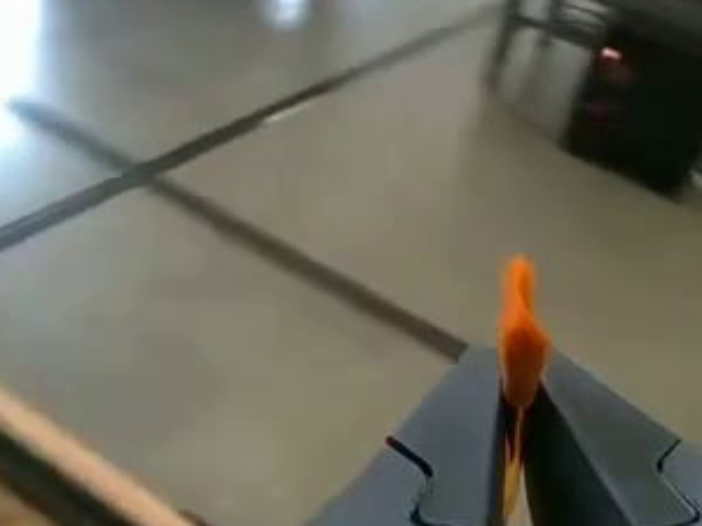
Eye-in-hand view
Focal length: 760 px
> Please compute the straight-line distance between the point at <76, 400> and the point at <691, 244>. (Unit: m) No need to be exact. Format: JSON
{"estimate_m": 1.77}
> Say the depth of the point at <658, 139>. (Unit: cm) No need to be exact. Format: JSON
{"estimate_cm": 238}
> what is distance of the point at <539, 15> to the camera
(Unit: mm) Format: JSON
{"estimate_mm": 2862}
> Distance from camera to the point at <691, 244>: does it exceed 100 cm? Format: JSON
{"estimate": true}
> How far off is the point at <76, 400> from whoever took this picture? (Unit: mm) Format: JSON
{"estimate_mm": 1543}
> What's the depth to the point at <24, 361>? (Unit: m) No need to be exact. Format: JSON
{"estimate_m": 1.61}
